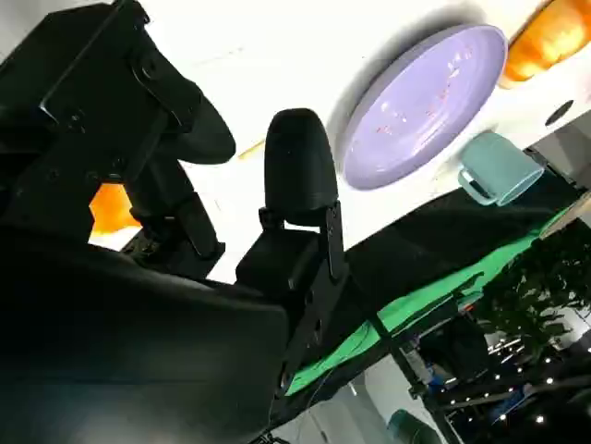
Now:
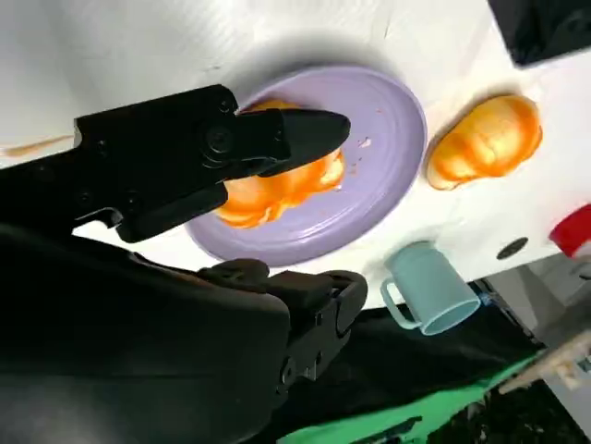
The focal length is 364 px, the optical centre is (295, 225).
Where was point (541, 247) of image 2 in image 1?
[585, 104]
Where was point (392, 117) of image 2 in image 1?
[477, 48]
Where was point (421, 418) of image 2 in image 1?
[483, 273]
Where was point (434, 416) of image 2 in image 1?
[491, 270]
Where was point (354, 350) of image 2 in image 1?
[420, 231]
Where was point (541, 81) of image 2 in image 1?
out of view
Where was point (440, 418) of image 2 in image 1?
[495, 270]
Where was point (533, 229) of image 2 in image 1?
[578, 93]
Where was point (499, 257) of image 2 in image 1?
[547, 123]
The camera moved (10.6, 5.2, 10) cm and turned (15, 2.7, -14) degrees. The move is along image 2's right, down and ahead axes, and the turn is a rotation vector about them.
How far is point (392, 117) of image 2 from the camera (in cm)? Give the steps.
Match in image 1: (477, 48)
Lens distortion: small
With the camera's turn undone = (477, 48) rotated by (-15, -2.7, 14) degrees = (467, 198)
Shift in y = 198 - 117 = 81 px
Pixels from centre = 198 - 225 = -27 px
Depth = (focal length * move down - pixels from centre * move ahead) / shift = (364 * 5.2 - (-27) * 10) / 81 = (1892.8 - (-270)) / 81 = 2162.8 / 81 = 26.7 cm
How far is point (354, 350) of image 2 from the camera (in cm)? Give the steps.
Match in image 1: (420, 231)
Lens distortion: small
With the camera's turn undone = (420, 231) rotated by (-15, -2.7, 14) degrees = (390, 357)
Shift in x = 390 - 354 = 36 px
Pixels from centre = 390 - 295 = 95 px
Depth = (focal length * move right - pixels from centre * move ahead) / shift = (364 * 10.6 - 95 * 10) / 36 = (3858.4 - 950) / 36 = 2908.4 / 36 = 80.8 cm
